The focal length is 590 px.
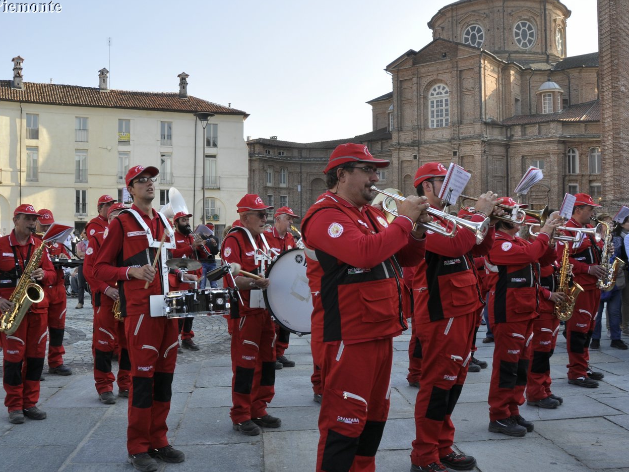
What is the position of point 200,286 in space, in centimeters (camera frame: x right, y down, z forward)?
(-113, 50, 588)

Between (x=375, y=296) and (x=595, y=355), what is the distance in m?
7.49

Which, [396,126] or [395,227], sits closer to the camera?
[395,227]

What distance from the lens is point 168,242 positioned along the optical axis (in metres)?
5.30

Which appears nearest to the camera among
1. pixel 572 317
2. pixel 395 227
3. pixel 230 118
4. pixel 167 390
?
pixel 395 227

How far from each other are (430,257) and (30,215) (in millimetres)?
4581

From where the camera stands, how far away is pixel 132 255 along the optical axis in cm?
512

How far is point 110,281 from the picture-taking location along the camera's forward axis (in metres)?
4.99

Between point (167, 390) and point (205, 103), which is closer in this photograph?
point (167, 390)

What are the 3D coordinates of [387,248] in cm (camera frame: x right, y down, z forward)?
(42, 7, 339)

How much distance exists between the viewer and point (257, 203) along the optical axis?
6.19 meters

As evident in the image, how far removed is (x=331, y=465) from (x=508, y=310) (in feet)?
9.91

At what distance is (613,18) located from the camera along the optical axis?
37100mm

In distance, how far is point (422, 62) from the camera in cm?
5773

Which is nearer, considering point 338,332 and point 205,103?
point 338,332

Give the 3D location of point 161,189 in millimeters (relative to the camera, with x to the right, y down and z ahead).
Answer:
(-12757, -3846, 48968)

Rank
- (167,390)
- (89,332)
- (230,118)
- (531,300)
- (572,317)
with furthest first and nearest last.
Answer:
(230,118) > (89,332) > (572,317) > (531,300) > (167,390)

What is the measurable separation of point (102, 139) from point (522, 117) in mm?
39505

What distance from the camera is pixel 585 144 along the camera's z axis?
5402cm

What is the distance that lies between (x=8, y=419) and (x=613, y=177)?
38658 millimetres

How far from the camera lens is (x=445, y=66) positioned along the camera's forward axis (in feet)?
185

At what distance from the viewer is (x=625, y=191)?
37.0 m

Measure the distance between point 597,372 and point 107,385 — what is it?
6306mm
